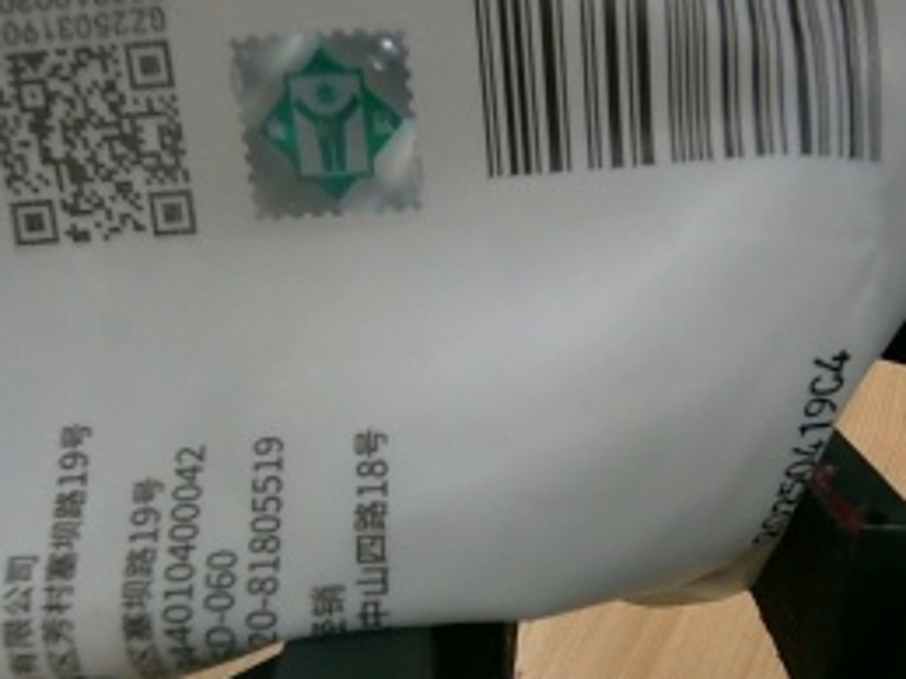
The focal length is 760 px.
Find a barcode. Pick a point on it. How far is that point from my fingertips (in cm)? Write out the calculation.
Where the fingertips would meet: pixel (624, 471), depth ≈ 11.4 cm
Barcode: pixel (627, 82), depth ≈ 6.1 cm
Forward = object depth − fingertip depth = 6.1 − 11.4 = -5.3 cm
Right of the fingertips ≈ -0.4 cm
Down from the fingertips ≈ -3.5 cm
Distance = √(forward² + right² + down²) = √((-5.3)² + (-0.4)² + (-3.5)²) = 6.4 cm
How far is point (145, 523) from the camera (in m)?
0.06
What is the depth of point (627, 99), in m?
0.06
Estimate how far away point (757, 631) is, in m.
0.23
